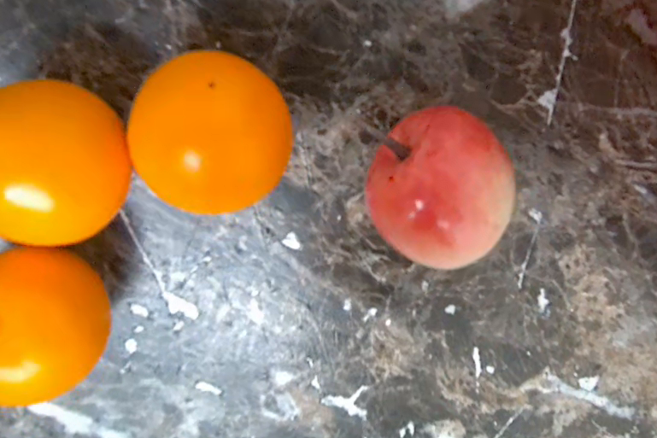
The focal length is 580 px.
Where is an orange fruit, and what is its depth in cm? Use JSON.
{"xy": [212, 134], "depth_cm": 11.5}
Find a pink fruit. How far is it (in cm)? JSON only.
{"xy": [440, 190], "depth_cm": 12.3}
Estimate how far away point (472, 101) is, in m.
0.154
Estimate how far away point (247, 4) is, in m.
0.135
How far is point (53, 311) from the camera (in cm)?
12.3
